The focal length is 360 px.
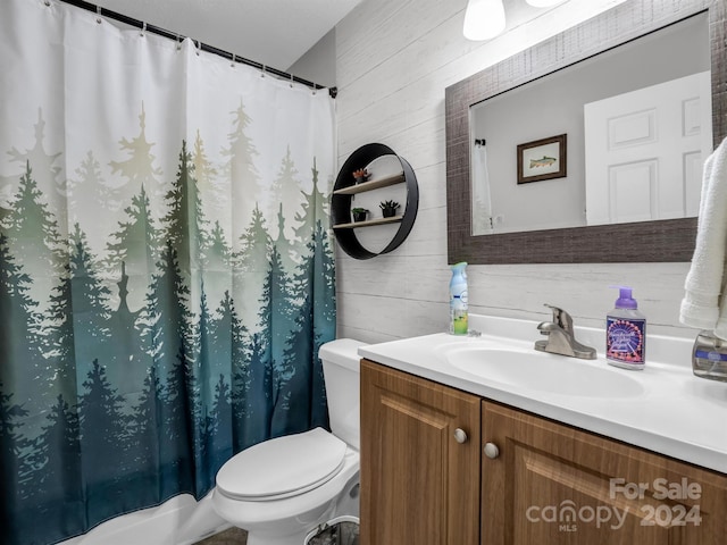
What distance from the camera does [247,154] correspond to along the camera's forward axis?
165 centimetres

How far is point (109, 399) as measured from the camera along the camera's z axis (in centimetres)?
136

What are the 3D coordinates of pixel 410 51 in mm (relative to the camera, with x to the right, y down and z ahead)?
(195, -916, 1503)

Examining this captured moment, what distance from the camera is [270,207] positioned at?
1.72 m

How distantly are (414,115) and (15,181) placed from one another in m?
1.43

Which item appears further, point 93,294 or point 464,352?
point 93,294

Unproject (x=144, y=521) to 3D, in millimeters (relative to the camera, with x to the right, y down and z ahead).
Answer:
(-867, 988, 1437)

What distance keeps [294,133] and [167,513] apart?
177cm

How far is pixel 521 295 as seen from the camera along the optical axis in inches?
45.4

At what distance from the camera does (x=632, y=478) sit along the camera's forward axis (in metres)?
0.52

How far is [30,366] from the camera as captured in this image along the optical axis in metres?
1.23

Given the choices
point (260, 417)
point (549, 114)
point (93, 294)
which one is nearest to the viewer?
point (549, 114)

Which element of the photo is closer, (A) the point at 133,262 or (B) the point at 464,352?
(B) the point at 464,352

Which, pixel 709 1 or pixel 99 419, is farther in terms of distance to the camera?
pixel 99 419

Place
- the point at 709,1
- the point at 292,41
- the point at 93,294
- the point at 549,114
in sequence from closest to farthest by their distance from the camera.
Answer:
the point at 709,1 < the point at 549,114 < the point at 93,294 < the point at 292,41

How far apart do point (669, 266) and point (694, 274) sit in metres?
0.31

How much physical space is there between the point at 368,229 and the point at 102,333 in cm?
115

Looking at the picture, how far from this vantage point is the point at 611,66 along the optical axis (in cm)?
96

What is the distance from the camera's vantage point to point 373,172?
1.74 m

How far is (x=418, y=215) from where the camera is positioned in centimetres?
148

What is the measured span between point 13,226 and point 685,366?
1.97 metres

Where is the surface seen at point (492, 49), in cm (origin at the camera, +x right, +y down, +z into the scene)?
(43, -75, 121)

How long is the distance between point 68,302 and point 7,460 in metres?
0.54
